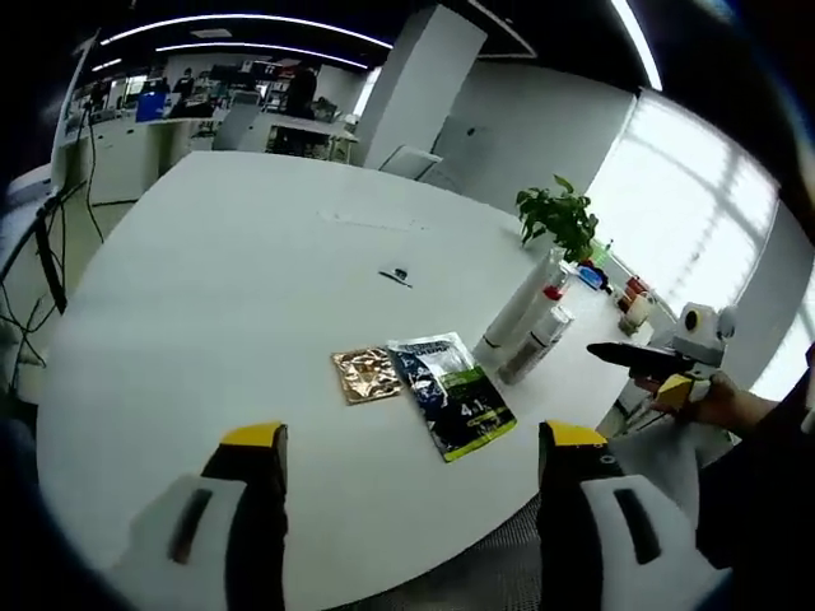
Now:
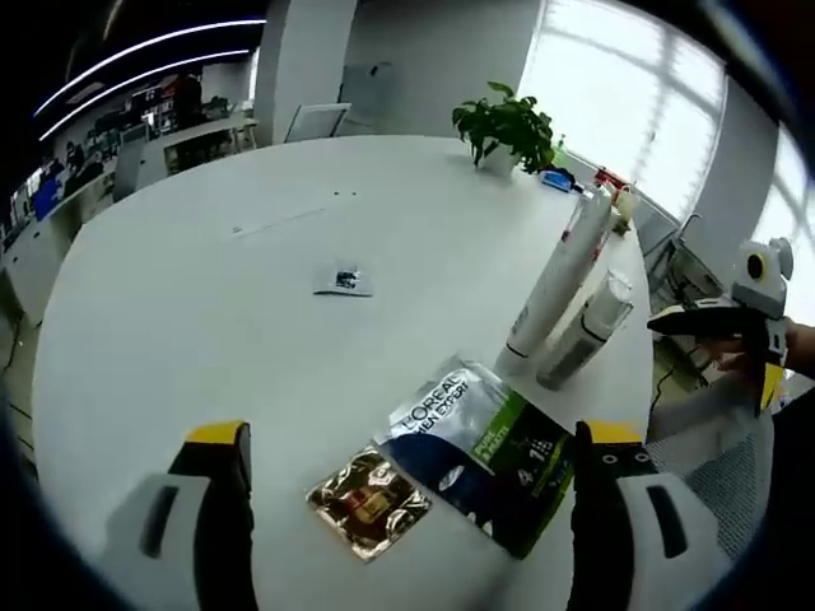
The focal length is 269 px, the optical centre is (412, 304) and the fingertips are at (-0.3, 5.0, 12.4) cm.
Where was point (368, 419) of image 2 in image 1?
[381, 337]
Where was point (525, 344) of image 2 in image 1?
[494, 336]
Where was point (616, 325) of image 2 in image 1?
[557, 336]
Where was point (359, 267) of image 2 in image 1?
[409, 271]
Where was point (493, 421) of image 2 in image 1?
[457, 372]
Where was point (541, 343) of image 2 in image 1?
[505, 338]
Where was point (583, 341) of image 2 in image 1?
[530, 344]
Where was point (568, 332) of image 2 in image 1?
[522, 336]
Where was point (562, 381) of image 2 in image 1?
[514, 374]
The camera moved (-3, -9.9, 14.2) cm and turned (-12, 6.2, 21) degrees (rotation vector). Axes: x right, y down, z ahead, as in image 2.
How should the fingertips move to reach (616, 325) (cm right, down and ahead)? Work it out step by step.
Match in image 1: (557, 336)
Lens distortion: too large to triangulate
Depth ≈ 16.9 cm
Right of the camera ≈ 16.3 cm
Down from the camera ≈ 1.7 cm
Offset = (right, down, depth) - fingertips = (16.3, 1.7, 16.9) - (-0.3, 5.0, 12.4) = (16.6, -3.3, 4.5) cm
Would the fingertips close on that exact spot? no
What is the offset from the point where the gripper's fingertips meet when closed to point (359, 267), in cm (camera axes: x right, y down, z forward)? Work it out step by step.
Match in image 1: (409, 271)
Lens distortion: small
Corrected for the turn = (409, 271) rotated by (12, -6.2, -21) degrees = (356, 221)
Disparity in y = 221 - 267 = -46 px
Pixels from centre = 221 - 304 = -83 px
Depth = (focal length * move down - pixels from centre * move ahead) / disparity = (269 * (-9.9) - (-83) * 14.2) / (-46) = (-2663.1 - (-1178.6)) / (-46) = -1484.5 / (-46) = 32.3 cm
Right of the camera ≈ -6.5 cm
Down from the camera ≈ -4.5 cm
Offset = (right, down, depth) - fingertips = (-6.5, -4.5, 32.3) - (-0.3, 5.0, 12.4) = (-6.2, -9.5, 19.9) cm
Would the fingertips close on that exact spot? no
